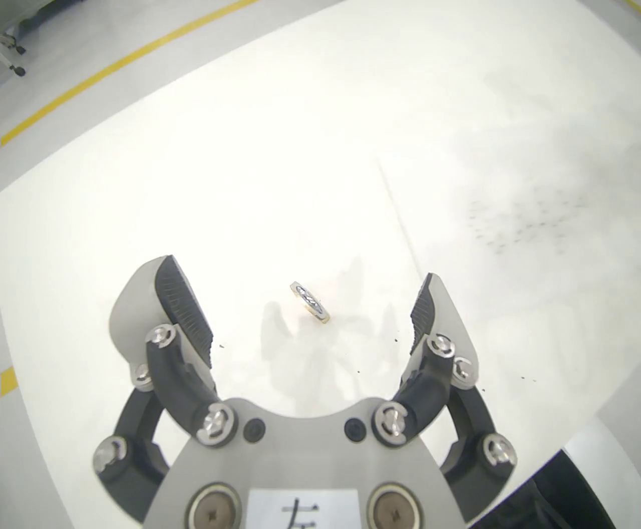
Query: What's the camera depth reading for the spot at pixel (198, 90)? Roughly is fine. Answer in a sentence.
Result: In camera coordinates, the spot at pixel (198, 90) has a depth of 0.31 m.
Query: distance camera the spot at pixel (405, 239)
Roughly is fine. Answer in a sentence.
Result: The depth of the spot at pixel (405, 239) is 0.25 m.
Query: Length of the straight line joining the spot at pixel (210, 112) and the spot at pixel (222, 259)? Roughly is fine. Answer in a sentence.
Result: Between the spot at pixel (210, 112) and the spot at pixel (222, 259), the distance is 0.20 m.
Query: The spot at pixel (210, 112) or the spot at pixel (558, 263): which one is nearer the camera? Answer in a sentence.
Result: Between the spot at pixel (210, 112) and the spot at pixel (558, 263), the one more in the foreground is the spot at pixel (558, 263).
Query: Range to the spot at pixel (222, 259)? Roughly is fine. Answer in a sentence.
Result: Along the camera's viewing axis, the spot at pixel (222, 259) is 0.25 m out.
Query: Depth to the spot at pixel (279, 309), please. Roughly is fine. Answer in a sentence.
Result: The estimated depth of the spot at pixel (279, 309) from the camera is 0.24 m.
